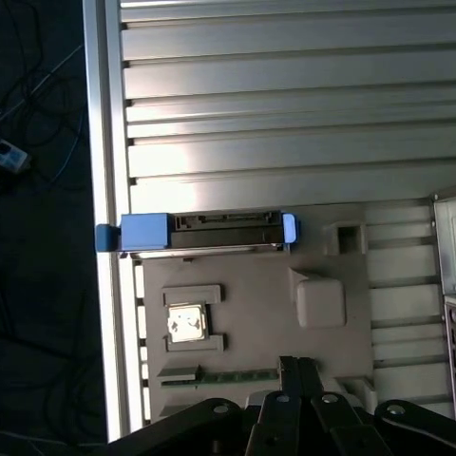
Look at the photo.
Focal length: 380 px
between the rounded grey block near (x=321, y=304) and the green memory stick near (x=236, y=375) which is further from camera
Farther: the green memory stick
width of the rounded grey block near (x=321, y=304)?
I'd say 0.030 m.
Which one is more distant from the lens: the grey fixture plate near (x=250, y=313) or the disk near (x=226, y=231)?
It would be the grey fixture plate.
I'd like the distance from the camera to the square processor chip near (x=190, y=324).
Approximately 0.349 m.
